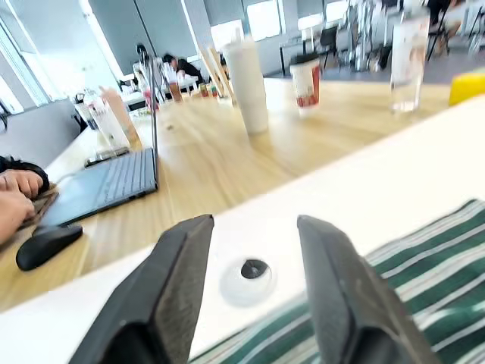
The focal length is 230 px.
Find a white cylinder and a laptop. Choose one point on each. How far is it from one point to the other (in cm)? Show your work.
White cylinder: pixel (241, 56), depth ≈ 46.0 cm
Laptop: pixel (110, 183), depth ≈ 48.3 cm
Difference in the image plane ≈ 37.5 cm
Depth difference = 48.3 - 46.0 = 2.3 cm
Total distance = √(difference in the image plane² + depth difference²) = √(37.5² + 2.3²) = 37.6 cm
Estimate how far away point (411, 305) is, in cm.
16.5
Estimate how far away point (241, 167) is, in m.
0.428
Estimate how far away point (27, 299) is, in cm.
27.8
